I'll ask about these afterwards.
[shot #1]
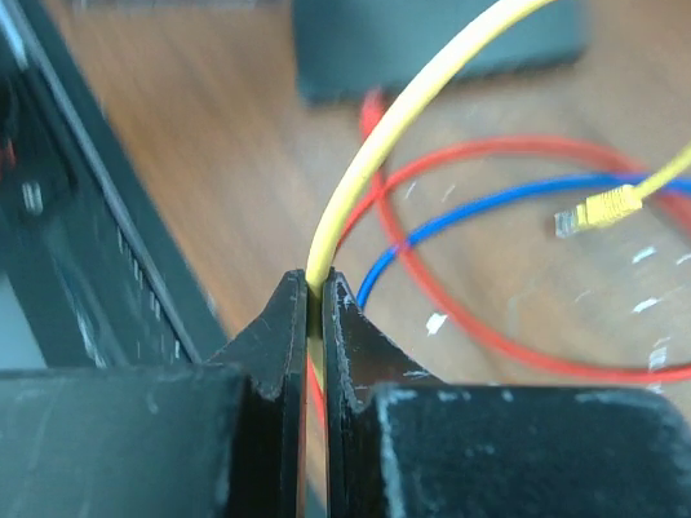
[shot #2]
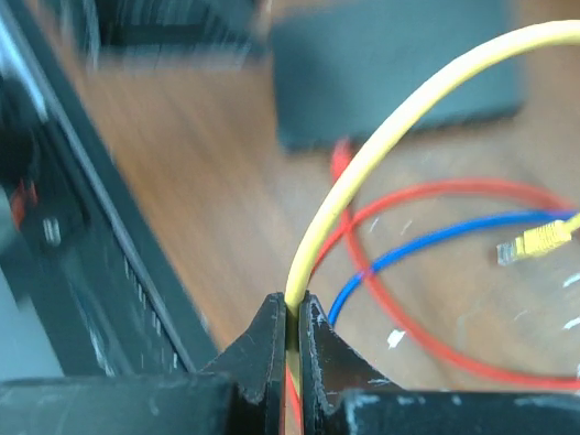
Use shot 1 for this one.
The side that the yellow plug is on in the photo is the right.
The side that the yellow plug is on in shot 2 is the right.
